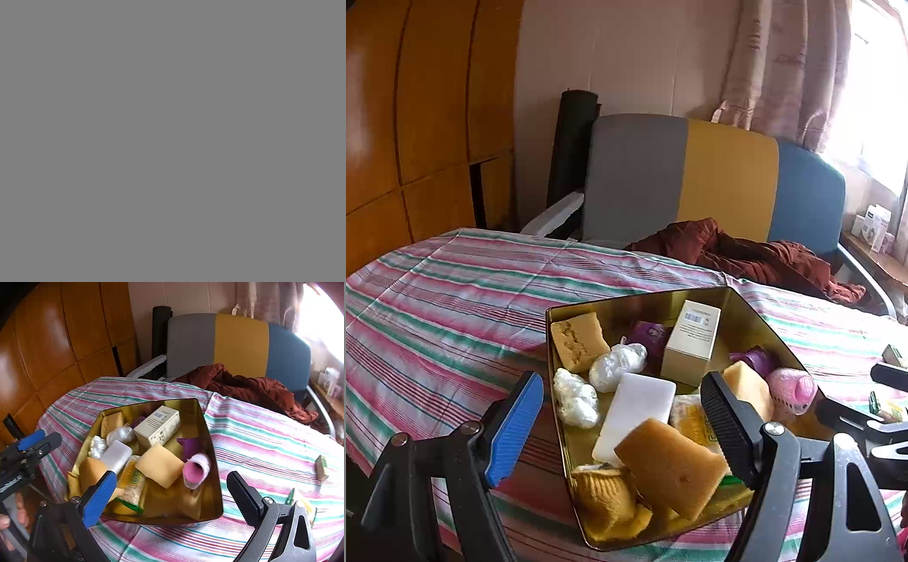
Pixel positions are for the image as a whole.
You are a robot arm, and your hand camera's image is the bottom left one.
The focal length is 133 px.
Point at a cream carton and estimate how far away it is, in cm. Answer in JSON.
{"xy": [158, 425], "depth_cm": 26.8}
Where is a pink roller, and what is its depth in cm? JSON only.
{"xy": [197, 472], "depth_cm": 18.1}
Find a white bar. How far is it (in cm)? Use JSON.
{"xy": [117, 455], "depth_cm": 24.4}
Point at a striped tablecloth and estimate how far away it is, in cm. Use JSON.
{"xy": [268, 432], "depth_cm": 29.1}
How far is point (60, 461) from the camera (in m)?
0.29
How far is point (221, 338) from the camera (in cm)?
67.3
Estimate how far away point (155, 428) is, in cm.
26.2
